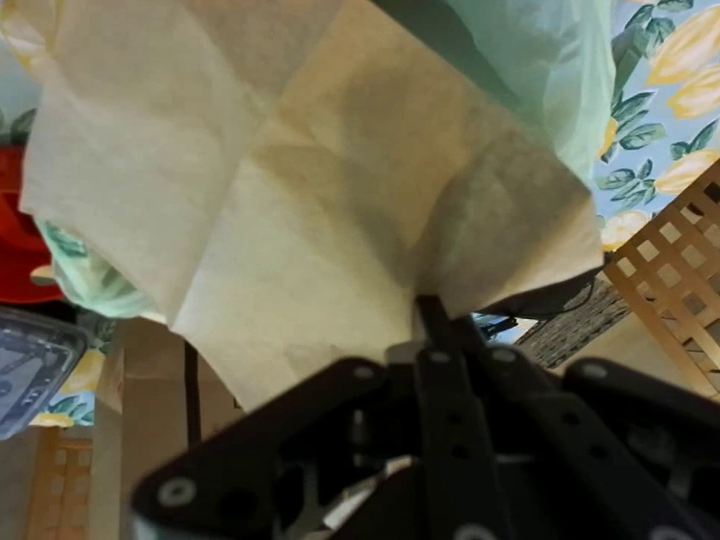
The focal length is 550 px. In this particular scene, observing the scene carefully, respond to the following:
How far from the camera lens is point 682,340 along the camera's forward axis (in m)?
1.079

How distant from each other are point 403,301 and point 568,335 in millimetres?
2581

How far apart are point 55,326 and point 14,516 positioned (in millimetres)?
946

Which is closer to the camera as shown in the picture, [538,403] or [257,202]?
[538,403]

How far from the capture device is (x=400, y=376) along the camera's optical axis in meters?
0.129

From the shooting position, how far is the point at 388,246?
17.0 centimetres

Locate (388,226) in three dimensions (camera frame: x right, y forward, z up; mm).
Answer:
(9, 169, 14)

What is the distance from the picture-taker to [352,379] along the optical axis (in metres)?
0.117

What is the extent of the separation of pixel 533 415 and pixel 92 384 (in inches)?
27.63

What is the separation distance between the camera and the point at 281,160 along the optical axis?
0.166 metres

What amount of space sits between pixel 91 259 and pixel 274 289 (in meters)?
0.131

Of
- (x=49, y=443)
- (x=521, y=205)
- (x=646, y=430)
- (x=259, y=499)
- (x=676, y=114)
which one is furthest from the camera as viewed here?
(x=49, y=443)

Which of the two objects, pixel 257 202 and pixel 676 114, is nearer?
pixel 257 202

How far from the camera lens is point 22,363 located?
0.531m

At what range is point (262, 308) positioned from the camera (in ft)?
0.614

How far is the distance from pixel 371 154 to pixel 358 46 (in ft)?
0.101

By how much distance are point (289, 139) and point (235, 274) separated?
0.166 feet

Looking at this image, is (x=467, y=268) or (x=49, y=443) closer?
(x=467, y=268)

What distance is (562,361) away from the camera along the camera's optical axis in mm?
2722

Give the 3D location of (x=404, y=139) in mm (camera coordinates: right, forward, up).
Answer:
(13, 166, 39)

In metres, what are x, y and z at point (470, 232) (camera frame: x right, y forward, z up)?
(0.033, 0.163, 0.011)

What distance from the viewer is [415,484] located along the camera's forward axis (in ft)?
0.296

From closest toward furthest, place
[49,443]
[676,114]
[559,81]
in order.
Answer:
[559,81] → [676,114] → [49,443]
